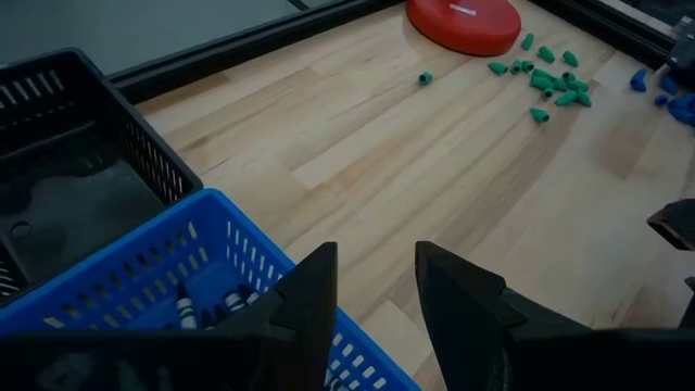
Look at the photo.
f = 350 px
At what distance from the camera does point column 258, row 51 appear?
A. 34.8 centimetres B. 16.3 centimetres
A. 34.8 centimetres
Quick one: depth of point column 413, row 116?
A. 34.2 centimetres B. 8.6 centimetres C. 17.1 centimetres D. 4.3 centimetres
A. 34.2 centimetres
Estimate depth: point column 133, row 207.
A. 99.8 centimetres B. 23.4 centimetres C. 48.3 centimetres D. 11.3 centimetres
B. 23.4 centimetres
